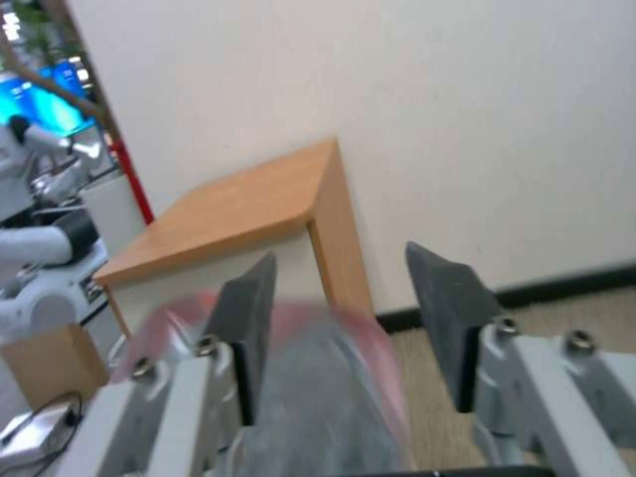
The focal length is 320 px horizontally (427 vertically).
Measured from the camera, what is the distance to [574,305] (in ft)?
2.515

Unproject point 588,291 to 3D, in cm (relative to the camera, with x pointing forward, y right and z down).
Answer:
(77.1, 65.1, 9.3)

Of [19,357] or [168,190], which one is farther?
[19,357]

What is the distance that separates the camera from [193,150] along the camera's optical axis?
0.791 meters

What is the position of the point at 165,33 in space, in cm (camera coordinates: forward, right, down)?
(70.5, -33.9, -34.3)

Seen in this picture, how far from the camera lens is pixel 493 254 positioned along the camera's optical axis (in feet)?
2.542

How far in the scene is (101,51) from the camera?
74.2 centimetres

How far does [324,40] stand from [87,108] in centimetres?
96.6

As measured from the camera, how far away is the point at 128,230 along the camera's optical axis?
3.907ft

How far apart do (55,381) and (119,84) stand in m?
0.830

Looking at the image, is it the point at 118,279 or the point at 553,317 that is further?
the point at 553,317

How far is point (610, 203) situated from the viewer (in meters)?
0.695

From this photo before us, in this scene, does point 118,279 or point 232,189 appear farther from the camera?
point 232,189

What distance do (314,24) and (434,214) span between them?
41.4 centimetres

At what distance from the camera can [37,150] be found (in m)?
1.704

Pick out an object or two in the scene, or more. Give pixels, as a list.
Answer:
- bag [318, 391]

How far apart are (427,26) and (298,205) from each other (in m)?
0.407

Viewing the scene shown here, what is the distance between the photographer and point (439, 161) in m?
0.717
